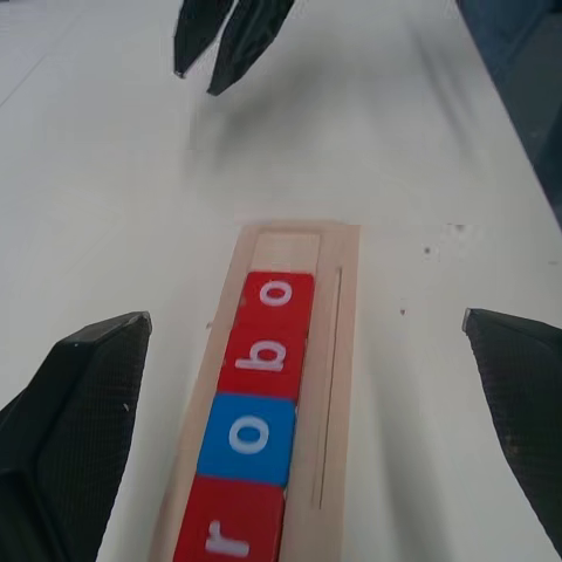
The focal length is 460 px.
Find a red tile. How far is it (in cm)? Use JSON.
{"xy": [231, 518], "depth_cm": 13.1}
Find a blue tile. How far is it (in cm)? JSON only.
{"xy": [249, 432], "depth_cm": 14.6}
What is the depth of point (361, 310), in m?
0.205
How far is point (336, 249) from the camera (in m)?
0.198
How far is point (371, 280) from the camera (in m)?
0.215
